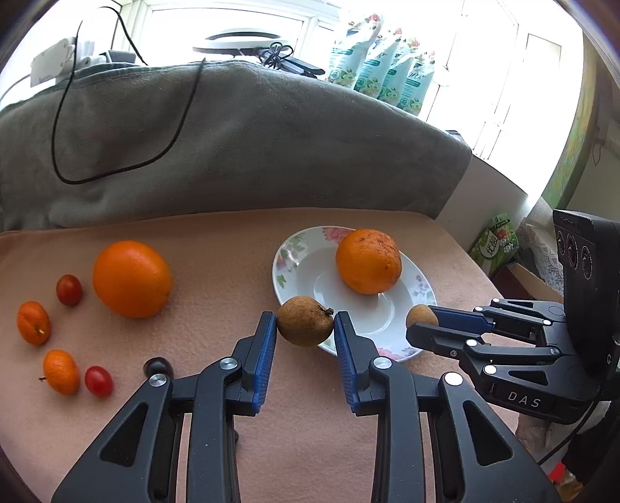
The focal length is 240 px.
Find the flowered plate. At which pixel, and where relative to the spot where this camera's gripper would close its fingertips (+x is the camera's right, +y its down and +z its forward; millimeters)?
[295, 248], offset (-11, -44, 117)

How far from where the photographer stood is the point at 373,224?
1.175 feet

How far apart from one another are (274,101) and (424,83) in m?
0.433

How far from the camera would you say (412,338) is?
5.74 inches

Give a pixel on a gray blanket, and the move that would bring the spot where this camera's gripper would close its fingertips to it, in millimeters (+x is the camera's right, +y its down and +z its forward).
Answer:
(271, 143), offset (-36, -156, 101)

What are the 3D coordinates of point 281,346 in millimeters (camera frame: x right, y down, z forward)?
(-20, 75, 189)

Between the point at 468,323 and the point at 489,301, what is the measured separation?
0.242 m

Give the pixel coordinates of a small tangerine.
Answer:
(61, 372)

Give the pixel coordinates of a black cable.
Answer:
(57, 116)

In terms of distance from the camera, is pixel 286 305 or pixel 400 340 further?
pixel 400 340

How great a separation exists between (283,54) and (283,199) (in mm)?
232

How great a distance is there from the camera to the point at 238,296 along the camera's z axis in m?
0.215

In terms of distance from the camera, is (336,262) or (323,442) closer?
(323,442)

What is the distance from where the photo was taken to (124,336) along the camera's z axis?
15.0cm

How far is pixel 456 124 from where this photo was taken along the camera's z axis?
3.883 ft

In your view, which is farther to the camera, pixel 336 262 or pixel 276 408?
pixel 336 262

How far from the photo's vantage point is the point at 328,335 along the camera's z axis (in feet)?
0.381

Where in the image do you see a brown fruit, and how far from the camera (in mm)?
(305, 320), 112 mm

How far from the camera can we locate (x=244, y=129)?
20.9 cm

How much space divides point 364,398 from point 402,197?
390mm

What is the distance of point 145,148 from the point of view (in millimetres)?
184

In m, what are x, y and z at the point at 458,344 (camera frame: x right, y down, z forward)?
(0.095, 0.055, 0.118)

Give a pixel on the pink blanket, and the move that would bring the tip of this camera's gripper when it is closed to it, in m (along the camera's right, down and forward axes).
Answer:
(217, 248), offset (-0.097, -0.045, 0.121)
